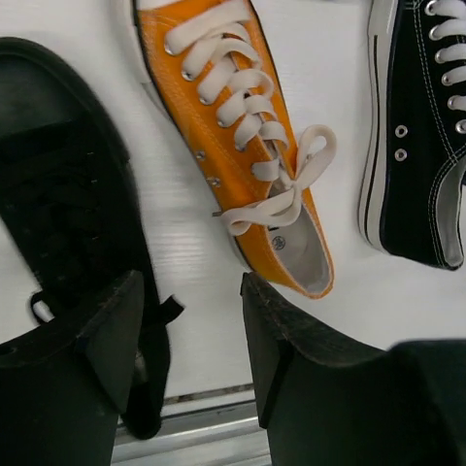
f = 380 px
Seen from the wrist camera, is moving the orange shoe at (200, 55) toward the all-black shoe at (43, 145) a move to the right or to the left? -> left
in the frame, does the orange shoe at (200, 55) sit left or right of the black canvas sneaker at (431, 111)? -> left
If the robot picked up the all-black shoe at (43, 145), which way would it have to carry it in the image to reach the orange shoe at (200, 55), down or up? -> up
